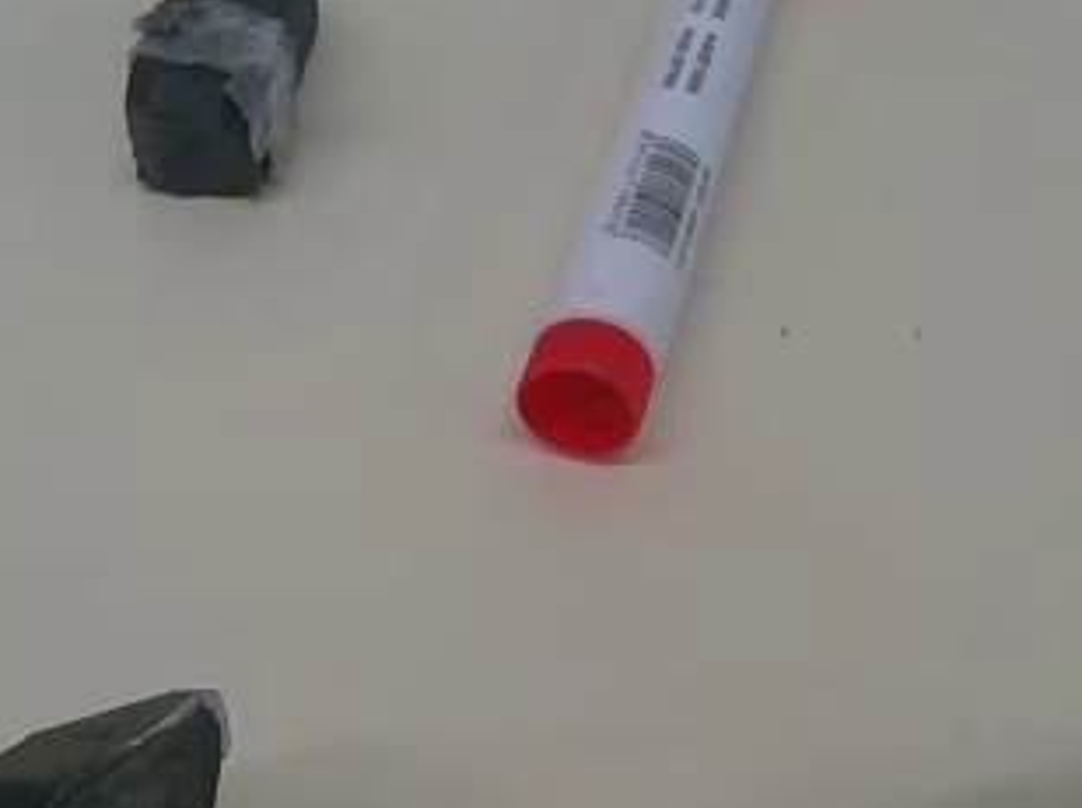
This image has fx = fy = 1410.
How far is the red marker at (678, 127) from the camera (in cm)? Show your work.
Physical span ≈ 1.3 cm
Edge pixels: (630, 111), (730, 144)
Span in pixels = √((730 - 630)² + (144 - 111)²) = 105 px
Distance from the camera = focal length · physical span / span in pixels = 1410 · 1.3 / 105 = 17.5 cm
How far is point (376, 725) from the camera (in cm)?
13.2
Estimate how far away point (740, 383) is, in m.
0.161
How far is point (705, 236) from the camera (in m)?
0.174
